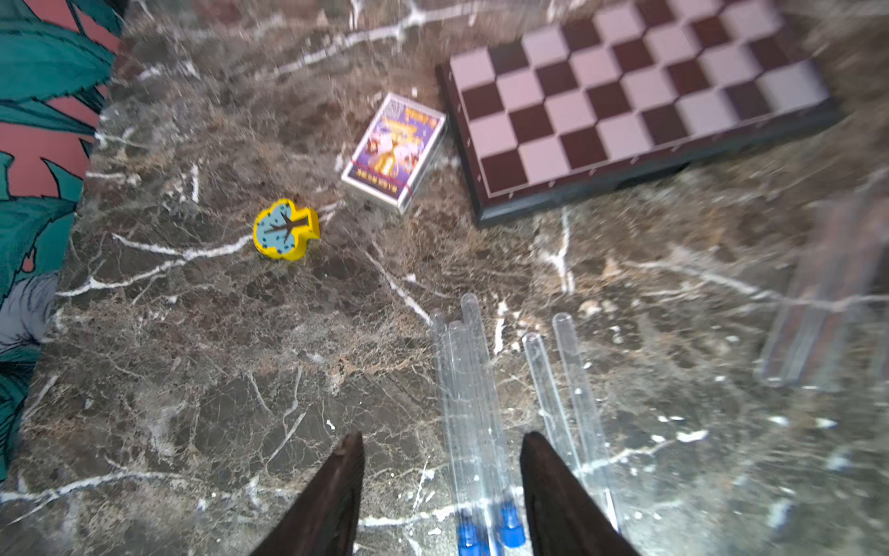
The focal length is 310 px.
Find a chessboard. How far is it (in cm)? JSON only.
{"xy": [585, 109], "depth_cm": 25.0}
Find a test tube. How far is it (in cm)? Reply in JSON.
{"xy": [498, 470], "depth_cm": 22.5}
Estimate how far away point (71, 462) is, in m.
0.259
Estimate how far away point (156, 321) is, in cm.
28.0
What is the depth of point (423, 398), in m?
0.242
